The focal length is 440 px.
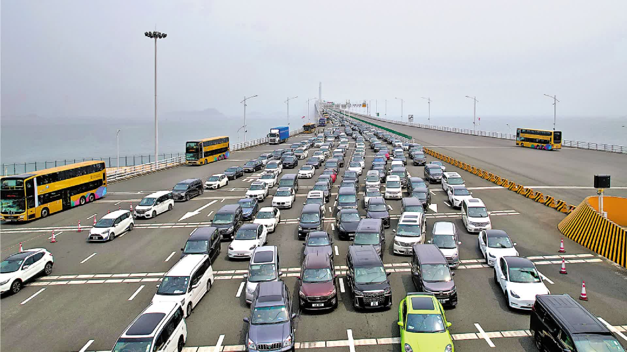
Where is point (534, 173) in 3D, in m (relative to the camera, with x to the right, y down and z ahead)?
(23.65, -0.28, 47.41)

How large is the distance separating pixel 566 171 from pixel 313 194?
32.2 metres

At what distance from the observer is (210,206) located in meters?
35.4

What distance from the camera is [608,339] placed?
11359 millimetres

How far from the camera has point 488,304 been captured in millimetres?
16609

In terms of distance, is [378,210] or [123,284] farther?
[378,210]

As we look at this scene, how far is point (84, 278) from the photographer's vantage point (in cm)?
2053

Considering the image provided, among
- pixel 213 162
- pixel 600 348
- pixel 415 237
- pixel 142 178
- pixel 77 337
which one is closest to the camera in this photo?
pixel 600 348

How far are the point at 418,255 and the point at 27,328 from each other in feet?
48.2

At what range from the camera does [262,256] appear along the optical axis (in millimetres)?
18500

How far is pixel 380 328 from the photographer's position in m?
14.9

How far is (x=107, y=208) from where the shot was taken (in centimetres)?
3494

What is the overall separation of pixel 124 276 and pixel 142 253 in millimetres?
3316

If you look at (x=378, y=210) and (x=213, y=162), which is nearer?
(x=378, y=210)

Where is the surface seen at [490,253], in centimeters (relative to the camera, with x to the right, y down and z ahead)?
(824, 362, 2059)

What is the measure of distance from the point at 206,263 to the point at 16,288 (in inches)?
329

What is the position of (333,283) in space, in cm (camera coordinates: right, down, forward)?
(74, 401, 1661)

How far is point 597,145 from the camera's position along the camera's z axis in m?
75.6

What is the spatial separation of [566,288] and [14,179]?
3327 cm

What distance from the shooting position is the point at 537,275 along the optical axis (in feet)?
55.0

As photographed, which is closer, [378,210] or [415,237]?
[415,237]

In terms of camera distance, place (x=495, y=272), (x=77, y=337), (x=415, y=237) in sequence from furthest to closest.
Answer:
(x=415, y=237)
(x=495, y=272)
(x=77, y=337)

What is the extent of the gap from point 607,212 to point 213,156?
4670 cm
